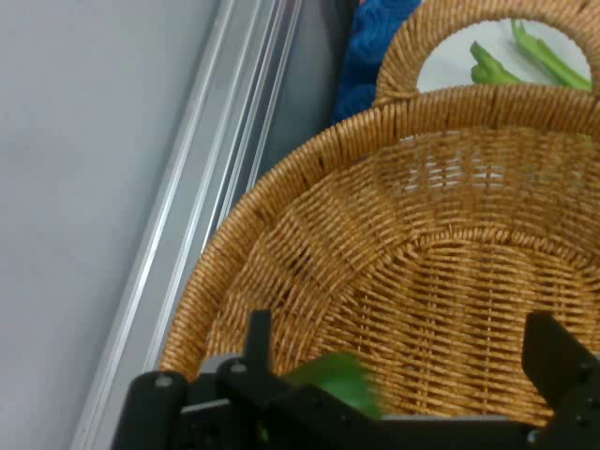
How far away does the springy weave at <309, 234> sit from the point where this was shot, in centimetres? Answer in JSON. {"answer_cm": 30.7}
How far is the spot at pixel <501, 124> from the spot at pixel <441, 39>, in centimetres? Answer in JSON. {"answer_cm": 5.8}
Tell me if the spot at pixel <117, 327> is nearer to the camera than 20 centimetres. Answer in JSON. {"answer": false}
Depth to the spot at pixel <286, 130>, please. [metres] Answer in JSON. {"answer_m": 0.664}
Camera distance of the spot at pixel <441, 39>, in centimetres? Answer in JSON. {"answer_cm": 25.4}
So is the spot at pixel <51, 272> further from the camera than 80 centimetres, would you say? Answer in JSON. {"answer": false}
